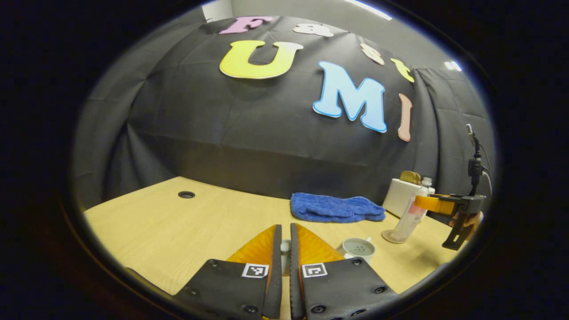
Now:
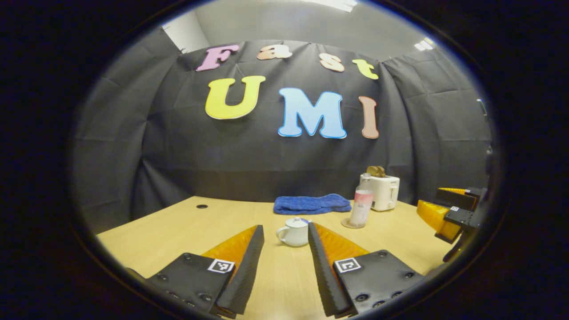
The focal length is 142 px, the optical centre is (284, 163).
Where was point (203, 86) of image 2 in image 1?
[223, 45]
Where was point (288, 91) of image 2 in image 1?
[328, 65]
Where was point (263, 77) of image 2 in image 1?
[300, 45]
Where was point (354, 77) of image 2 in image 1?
[393, 74]
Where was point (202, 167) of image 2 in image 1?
[197, 139]
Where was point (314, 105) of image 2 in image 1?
[356, 87]
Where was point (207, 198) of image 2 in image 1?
[197, 181]
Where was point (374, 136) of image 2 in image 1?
[407, 138]
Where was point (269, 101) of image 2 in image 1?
[304, 70]
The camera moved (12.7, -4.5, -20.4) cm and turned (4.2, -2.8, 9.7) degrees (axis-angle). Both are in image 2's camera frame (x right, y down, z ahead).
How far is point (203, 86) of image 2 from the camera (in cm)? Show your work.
In image 1: (223, 45)
Lens distortion: too large to triangulate
Depth ≈ 71.6 cm
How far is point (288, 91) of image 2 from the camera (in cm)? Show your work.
In image 1: (328, 65)
Lens distortion: too large to triangulate
Depth ≈ 74.3 cm
